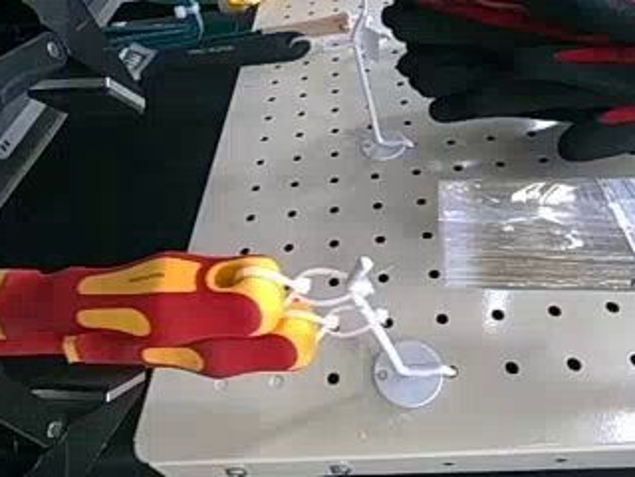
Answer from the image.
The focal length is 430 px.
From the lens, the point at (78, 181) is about 0.417 metres away.
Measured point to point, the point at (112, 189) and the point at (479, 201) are 0.355 metres apart.
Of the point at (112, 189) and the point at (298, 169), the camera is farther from the point at (112, 189).
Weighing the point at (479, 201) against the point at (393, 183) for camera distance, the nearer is the point at (479, 201).
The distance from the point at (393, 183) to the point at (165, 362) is 0.190 metres.
